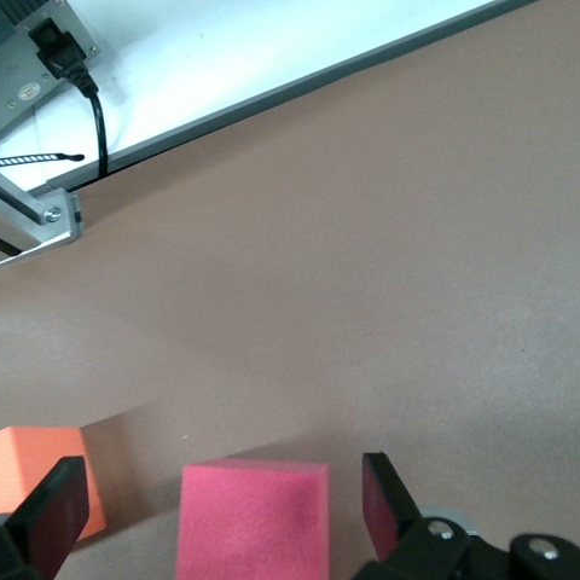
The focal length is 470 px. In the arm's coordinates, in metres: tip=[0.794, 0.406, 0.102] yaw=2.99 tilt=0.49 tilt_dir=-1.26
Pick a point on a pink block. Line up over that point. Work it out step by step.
Pink block: at (255, 516)
Where the gripper would land: (270, 456)
Offset right in the picture ≈ 0.001 m
Offset up in the picture ≈ -0.023 m
Picture right, in the arm's axes = (cos(yaw), sin(yaw)) = (cos(2.99), sin(2.99)) = (-0.989, 0.151)
Picture up, in the arm's axes = (-sin(yaw), cos(yaw)) = (-0.151, -0.989)
Move = offset right * picture right + offset up * picture up = 0.001 * (-0.989, 0.151) + (-0.023) * (-0.151, -0.989) = (0.002, 0.023) m
Target = tip + move = (0.794, 0.406) + (0.002, 0.023) = (0.796, 0.429) m
Length of the move = sqrt(0.002^2 + 0.023^2) = 0.023 m
Lined up already (within 0.02 m)? 0.023 >= 0.02, so no
